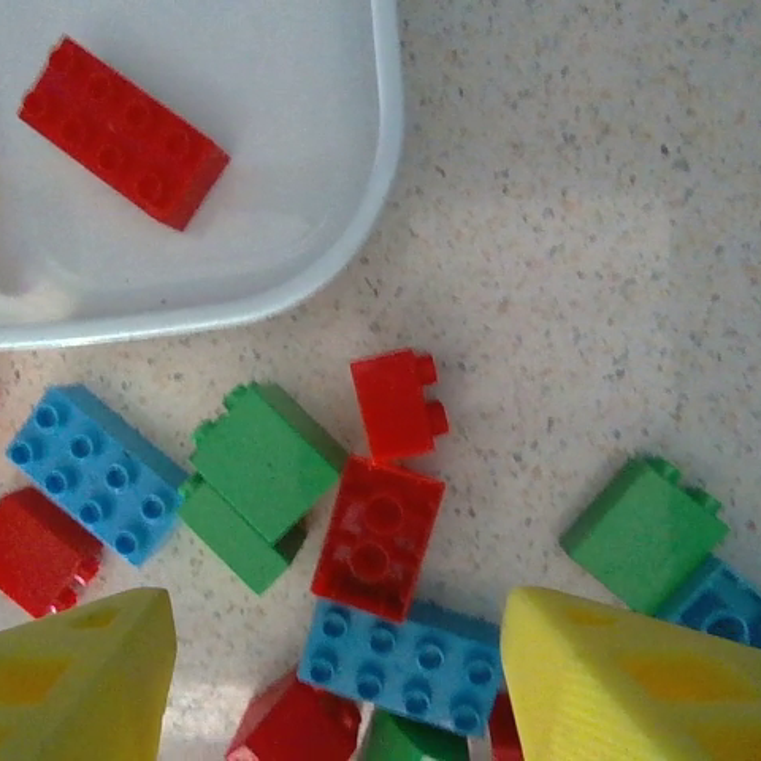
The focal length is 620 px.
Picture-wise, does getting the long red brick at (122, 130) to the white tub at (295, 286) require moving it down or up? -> down
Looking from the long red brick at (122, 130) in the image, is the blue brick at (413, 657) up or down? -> down
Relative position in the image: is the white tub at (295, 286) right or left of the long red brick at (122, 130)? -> right
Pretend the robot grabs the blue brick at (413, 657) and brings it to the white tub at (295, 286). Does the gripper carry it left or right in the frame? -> left
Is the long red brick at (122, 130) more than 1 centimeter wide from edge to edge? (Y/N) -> Y
